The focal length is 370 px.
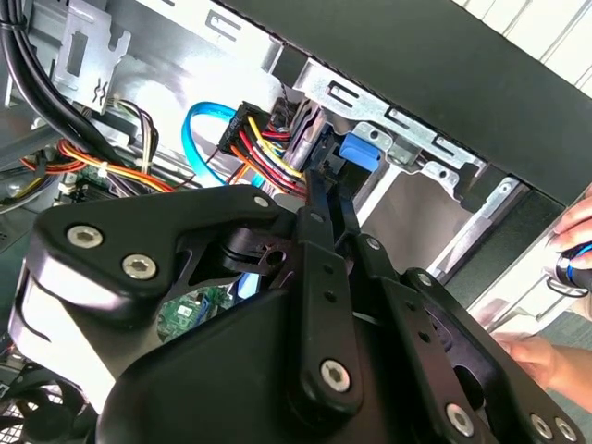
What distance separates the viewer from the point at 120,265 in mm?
69

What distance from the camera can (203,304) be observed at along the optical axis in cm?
36.5

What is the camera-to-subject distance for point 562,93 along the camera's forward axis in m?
0.13

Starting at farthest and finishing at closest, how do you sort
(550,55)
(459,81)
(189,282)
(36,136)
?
(550,55) → (36,136) → (459,81) → (189,282)

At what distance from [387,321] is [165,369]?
5.4cm

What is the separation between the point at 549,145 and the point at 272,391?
5.30 inches

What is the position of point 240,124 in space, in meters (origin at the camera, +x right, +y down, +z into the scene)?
(-0.024, -0.041, 0.157)

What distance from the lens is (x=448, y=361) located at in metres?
0.08

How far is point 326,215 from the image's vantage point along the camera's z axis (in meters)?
0.12

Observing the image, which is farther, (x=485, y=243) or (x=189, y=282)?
(x=485, y=243)

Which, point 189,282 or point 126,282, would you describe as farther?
point 189,282

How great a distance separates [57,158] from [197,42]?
0.14 m

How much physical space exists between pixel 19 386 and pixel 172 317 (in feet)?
0.46

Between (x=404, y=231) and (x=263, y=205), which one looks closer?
(x=263, y=205)

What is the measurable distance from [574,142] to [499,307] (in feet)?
1.03

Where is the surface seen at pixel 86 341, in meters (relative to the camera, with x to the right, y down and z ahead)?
(-0.037, 0.022, 0.065)

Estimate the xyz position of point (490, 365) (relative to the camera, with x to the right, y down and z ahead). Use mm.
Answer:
(49, 37, 91)

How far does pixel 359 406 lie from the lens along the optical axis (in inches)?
2.45

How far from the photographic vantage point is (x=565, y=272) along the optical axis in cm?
35.2

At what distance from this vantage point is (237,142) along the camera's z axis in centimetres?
16.0

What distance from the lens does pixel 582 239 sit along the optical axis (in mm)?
318

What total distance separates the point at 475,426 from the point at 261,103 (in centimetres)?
27.0

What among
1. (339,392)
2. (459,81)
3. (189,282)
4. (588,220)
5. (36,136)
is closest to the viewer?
(339,392)
